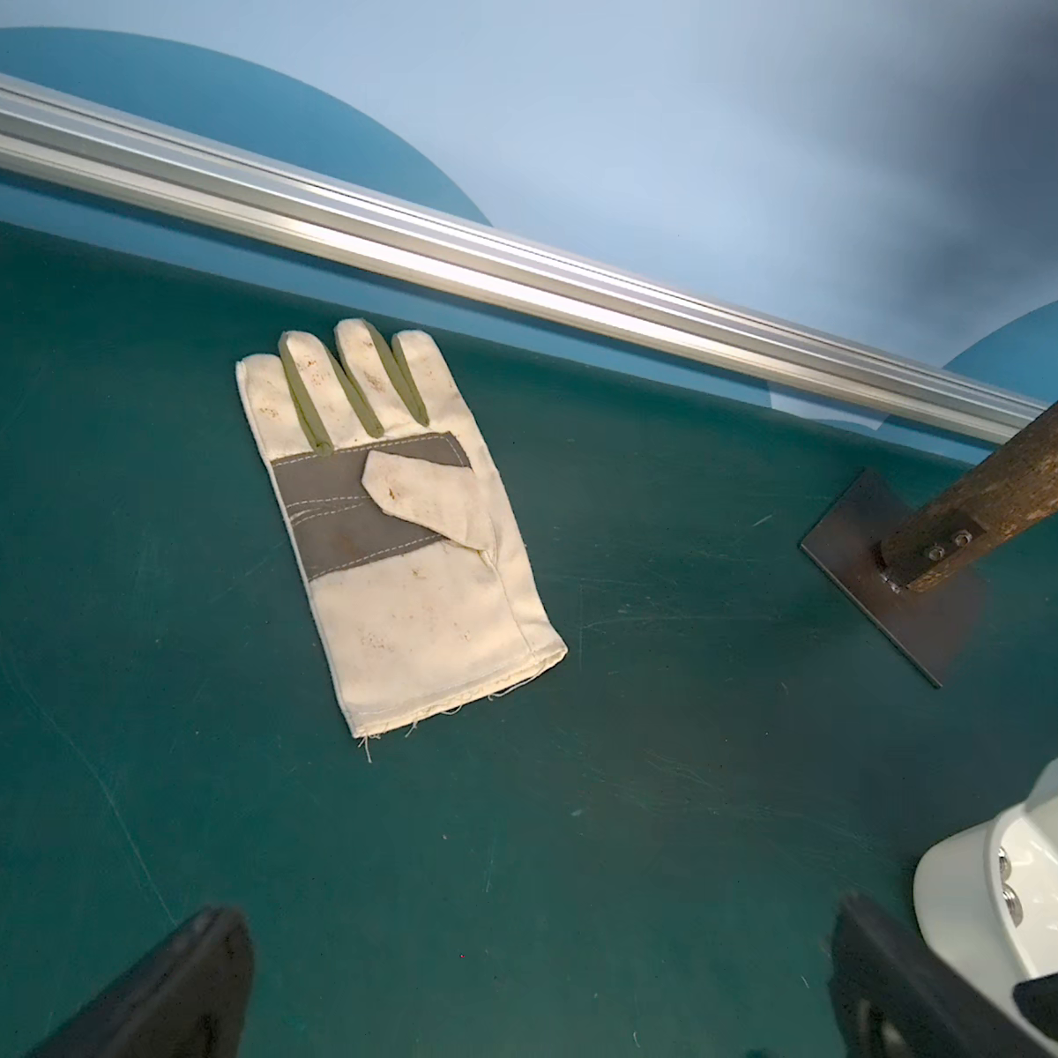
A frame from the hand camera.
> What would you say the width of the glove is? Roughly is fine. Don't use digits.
thirteen centimetres
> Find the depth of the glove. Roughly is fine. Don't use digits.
thirty-five centimetres
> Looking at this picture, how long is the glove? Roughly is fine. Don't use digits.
twenty-two centimetres
